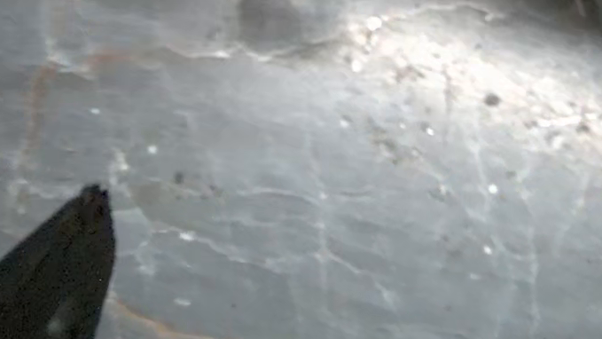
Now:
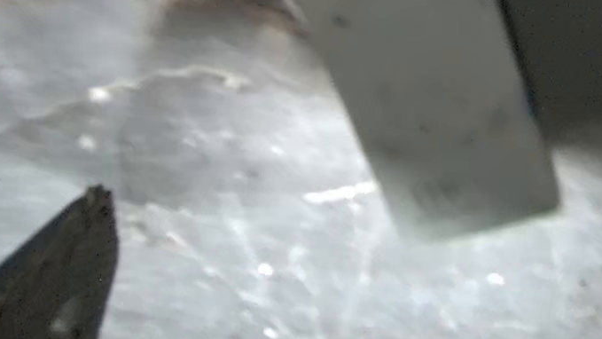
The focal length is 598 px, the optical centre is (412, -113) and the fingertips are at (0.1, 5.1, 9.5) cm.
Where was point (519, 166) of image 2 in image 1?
out of view
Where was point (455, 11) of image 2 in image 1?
out of view
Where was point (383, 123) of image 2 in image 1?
out of view
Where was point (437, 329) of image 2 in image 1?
out of view
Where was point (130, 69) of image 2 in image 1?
[405, 2]
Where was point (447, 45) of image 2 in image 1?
out of view
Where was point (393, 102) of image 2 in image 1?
out of view
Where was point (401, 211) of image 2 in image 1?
out of view
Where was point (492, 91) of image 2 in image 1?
out of view
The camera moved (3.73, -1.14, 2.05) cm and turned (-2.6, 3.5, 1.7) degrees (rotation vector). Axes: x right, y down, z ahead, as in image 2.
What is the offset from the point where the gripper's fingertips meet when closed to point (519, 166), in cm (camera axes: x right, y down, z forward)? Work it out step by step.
Match in image 1: out of view, so can't triangulate
Depth by eye ≈ 8.6 cm
Right of the camera ≈ 1.5 cm
Down from the camera ≈ 3.7 cm
From the fingertips = (right, down, depth) - fingertips = (1.5, 3.7, 8.6) - (0.1, 5.1, 9.5) = (1.4, -1.4, -0.9) cm
Is that point where the fingertips would close? maybe
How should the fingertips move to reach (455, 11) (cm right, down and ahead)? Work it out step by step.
Match in image 1: out of view, so can't triangulate
Depth by eye ≈ 7.9 cm
Right of the camera = (x - centre x) × depth / focal length = (455 - 412) × 7.9 / 598 = 0.6 cm
Down from the camera = (y - centre y) × depth / focal length = (11 - (-113)) × 7.9 / 598 = 1.6 cm
From the fingertips = (right, down, depth) - fingertips = (0.6, 1.6, 7.9) - (0.1, 5.1, 9.5) = (0.5, -3.5, -1.6) cm
Is that point where the fingertips would close? no
